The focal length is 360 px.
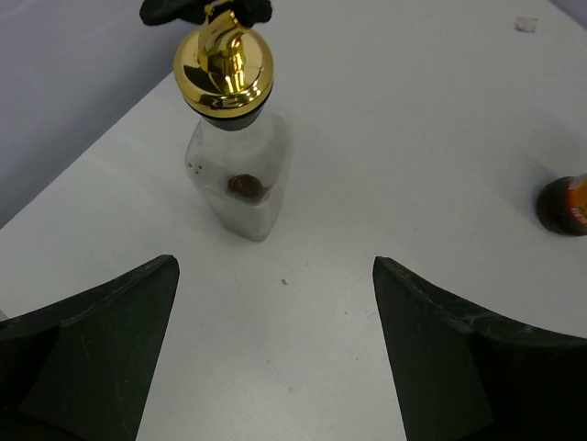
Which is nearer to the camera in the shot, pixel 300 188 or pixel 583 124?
pixel 300 188

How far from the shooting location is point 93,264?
365 mm

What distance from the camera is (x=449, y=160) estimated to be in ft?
1.344

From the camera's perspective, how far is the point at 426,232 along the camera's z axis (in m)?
0.393

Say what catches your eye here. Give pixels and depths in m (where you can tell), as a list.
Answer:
- table [413,138]: 0.412 m
- clear gold-topped bottle [241,175]

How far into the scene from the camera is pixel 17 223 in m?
0.368

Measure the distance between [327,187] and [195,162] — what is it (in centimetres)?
22.9

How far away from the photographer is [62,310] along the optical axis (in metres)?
0.087

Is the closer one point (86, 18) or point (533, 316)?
point (86, 18)

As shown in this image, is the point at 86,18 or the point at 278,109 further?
the point at 278,109

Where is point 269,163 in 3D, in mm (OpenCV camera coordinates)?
(-9, -32, 195)

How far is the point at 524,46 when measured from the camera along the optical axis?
44.3 centimetres

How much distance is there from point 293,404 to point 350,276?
14.0 centimetres

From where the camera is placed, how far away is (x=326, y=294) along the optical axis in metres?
0.374

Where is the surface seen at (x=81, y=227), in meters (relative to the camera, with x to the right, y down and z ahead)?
(-0.213, 0.003, 0.371)

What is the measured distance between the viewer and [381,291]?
0.139 m

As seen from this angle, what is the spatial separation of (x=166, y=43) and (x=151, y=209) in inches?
7.99

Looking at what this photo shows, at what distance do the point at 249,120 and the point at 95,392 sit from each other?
97 mm
